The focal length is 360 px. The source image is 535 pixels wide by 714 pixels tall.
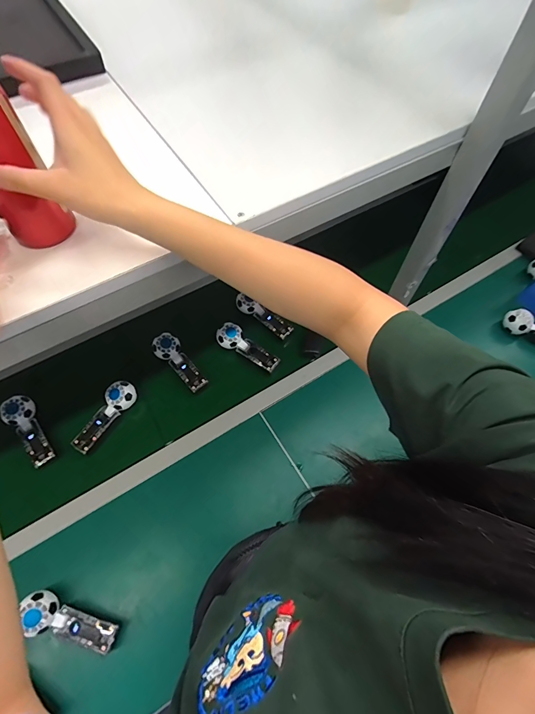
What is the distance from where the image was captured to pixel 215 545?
2.362 ft

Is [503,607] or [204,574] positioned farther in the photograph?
[204,574]

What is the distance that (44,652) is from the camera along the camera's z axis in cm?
62.3

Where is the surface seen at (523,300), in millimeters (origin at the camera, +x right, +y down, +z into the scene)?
(699, -155, 980)

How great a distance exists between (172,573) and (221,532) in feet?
0.38

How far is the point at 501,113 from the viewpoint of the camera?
1.573 ft

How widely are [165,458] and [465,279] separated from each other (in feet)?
3.33

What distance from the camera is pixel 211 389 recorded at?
87.3 centimetres

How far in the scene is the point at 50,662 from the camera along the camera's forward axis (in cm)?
62.1

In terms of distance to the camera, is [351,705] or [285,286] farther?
[285,286]

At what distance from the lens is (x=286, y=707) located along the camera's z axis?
18.4 cm

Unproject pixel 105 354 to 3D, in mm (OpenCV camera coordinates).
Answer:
(-391, -6, 866)

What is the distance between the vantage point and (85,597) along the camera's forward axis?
65.9 cm

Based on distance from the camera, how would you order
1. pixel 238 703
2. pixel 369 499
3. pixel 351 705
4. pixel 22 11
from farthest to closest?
pixel 22 11
pixel 369 499
pixel 238 703
pixel 351 705

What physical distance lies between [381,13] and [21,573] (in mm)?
1324

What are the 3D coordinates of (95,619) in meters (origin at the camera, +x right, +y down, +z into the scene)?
(-0.303, 0.463, 0.633)

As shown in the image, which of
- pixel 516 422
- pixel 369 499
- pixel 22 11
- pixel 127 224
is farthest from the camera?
pixel 22 11

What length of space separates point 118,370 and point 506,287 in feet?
3.53

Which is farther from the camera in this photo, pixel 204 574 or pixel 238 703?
pixel 204 574

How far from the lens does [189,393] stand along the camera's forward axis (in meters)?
0.87

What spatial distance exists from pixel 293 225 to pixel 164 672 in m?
0.88

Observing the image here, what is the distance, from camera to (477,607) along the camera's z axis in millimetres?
180

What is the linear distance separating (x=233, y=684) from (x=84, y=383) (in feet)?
2.52
